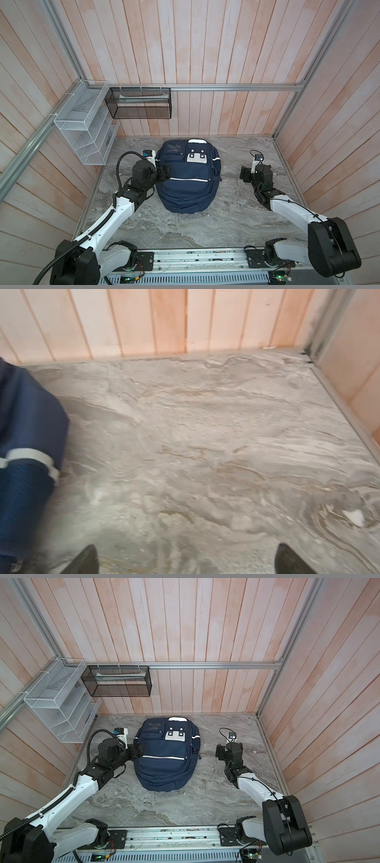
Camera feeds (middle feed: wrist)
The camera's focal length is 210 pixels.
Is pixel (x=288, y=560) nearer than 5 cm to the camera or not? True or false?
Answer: false
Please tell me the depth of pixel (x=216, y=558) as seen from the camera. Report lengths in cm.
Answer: 21.8 cm
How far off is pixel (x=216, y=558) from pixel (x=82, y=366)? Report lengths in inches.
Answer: 15.0 in
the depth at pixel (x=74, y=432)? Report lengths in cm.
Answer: 31.0 cm
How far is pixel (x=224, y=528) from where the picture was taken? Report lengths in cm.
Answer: 23.5 cm
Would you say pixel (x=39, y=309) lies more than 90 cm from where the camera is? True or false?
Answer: false
